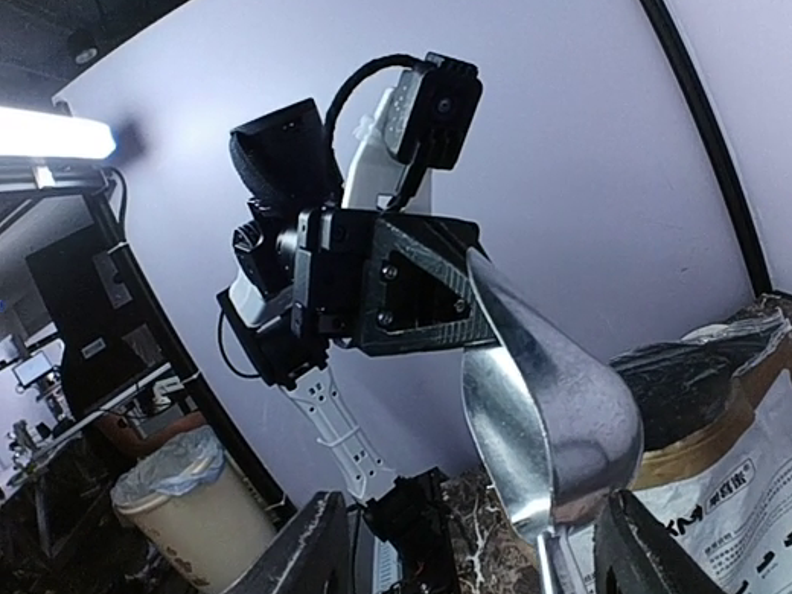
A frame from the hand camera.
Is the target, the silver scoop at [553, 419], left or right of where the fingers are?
My answer: right.
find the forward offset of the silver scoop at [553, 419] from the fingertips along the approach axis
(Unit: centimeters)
Close to 3.0 cm.
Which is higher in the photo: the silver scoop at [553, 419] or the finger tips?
The silver scoop at [553, 419] is higher in the photo.
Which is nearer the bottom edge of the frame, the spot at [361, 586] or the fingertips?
The spot at [361, 586] is nearer the bottom of the frame than the fingertips.
